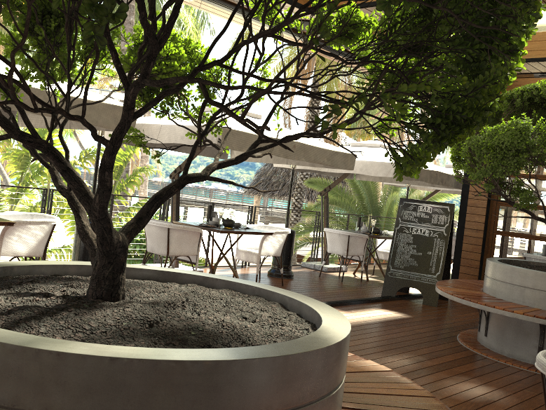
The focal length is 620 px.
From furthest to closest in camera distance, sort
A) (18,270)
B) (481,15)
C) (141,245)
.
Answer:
(141,245)
(18,270)
(481,15)

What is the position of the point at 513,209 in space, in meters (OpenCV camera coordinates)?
(3.65, 0.06, 9.45)

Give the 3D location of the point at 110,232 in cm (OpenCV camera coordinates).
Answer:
(-57, 10, 220)

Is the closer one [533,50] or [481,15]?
[481,15]

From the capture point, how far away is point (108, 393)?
5.14 ft

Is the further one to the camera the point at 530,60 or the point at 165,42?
the point at 530,60

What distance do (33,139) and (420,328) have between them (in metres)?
5.36

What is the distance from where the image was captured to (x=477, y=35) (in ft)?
6.86

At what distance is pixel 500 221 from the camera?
31.4ft

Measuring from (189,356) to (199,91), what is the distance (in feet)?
6.99

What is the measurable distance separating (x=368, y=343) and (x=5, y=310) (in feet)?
13.9

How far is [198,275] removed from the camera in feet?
10.00

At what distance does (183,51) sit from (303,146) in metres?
3.91

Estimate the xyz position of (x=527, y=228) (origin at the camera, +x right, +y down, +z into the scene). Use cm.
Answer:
(379, 35, 929)

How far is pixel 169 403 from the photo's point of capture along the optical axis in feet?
5.26

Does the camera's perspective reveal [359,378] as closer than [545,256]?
Yes

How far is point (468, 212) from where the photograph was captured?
9.76 meters

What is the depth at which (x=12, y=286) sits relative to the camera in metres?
2.41

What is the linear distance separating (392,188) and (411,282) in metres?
9.00

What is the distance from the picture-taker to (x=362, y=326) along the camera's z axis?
6.48m

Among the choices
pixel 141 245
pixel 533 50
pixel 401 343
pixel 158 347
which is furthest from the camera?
pixel 141 245

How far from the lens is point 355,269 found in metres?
11.5

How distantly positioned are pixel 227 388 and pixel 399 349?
168 inches
